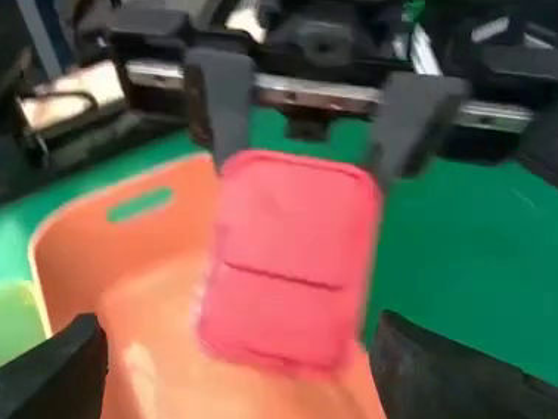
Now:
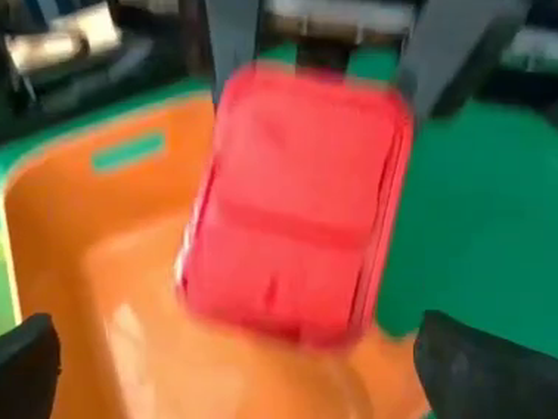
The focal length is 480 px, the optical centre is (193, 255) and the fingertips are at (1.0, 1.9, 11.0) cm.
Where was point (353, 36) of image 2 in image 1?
[330, 109]
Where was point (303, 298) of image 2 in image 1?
[301, 340]
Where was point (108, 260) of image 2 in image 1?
[125, 302]
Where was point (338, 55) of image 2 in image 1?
[319, 125]
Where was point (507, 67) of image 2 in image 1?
[465, 125]
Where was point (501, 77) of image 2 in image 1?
[461, 135]
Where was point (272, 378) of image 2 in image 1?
[278, 403]
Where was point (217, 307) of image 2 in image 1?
[225, 348]
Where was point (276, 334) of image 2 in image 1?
[278, 366]
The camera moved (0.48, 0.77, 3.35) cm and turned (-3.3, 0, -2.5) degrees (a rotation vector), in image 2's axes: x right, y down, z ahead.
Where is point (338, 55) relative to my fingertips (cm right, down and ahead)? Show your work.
Match in image 1: (319, 125)
Lens distortion: small
With the camera's turn undone = (319, 125) rotated by (3.3, 0, 2.5) degrees = (327, 101)
Shift in y = 101 - 55 = 46 px
Pixels from centre = 101 - 255 = -154 px
Depth = (focal length * move down - pixels from centre * move ahead) / shift = (480 * 0.77 - (-154) * 3.35) / 46 = (369.6 - (-515.9)) / 46 = 885.5 / 46 = 19.2 cm
Right of the camera = (x - centre x) * depth / focal length = (338 - 193) * 19.2 / 480 = 5.8 cm
Down from the camera = (y - centre y) * depth / focal length = (55 - 255) * 19.2 / 480 = -8.0 cm
Offset = (right, down, depth) - fingertips = (5.8, -8.0, 19.2) - (1.0, 1.9, 11.0) = (4.8, -9.9, 8.2) cm
Between the fingers? no
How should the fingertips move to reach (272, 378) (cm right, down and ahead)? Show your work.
Match in image 1: (278, 403)
Lens distortion: small
With the camera's turn undone = (278, 403) rotated by (3.3, 0, 2.5) degrees = (271, 377)
Shift in x = 271 - 272 = -1 px, too small to triangulate
Estimated depth ≈ 25.0 cm
Right of the camera = (x - centre x) * depth / focal length = (272 - 193) * 25.0 / 480 = 4.1 cm
Down from the camera = (y - centre y) * depth / focal length = (378 - 255) * 25.0 / 480 = 6.4 cm
Offset = (right, down, depth) - fingertips = (4.1, 6.4, 25.0) - (1.0, 1.9, 11.0) = (3.1, 4.5, 14.0) cm
Between the fingers? no
